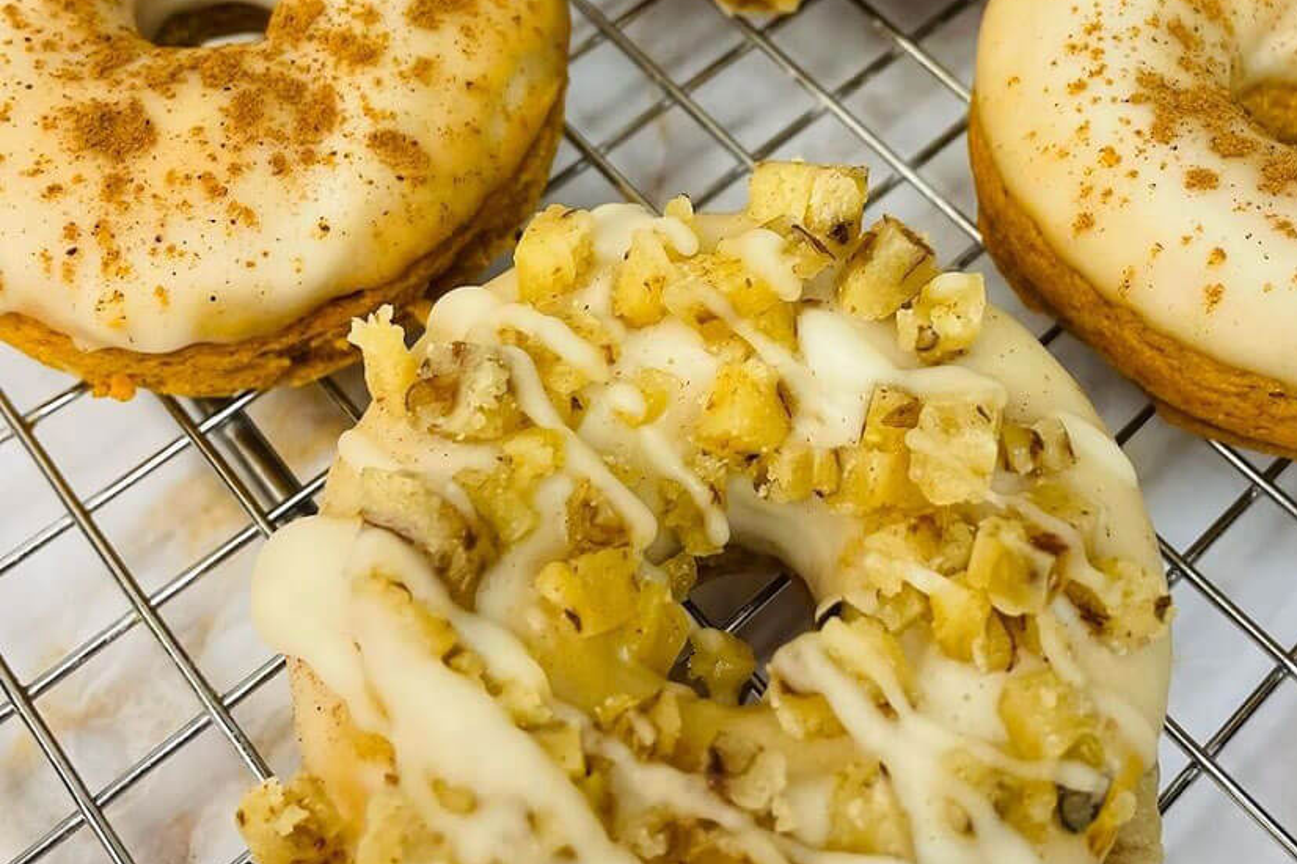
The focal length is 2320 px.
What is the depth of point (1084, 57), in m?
0.242
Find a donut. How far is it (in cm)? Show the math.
Position in the image: (643, 712)
Endpoints: (247, 800), (1139, 506)
Apparent span = sqrt((1139 - 247)**2 + (800 - 506)**2) = 939 px
True span ~ 8.2 cm
Distance from the camera = focal length * true span / apparent span = 2320 * 8.2 / 939 = 20.3 cm
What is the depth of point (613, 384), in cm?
21.6
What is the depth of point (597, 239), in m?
0.227
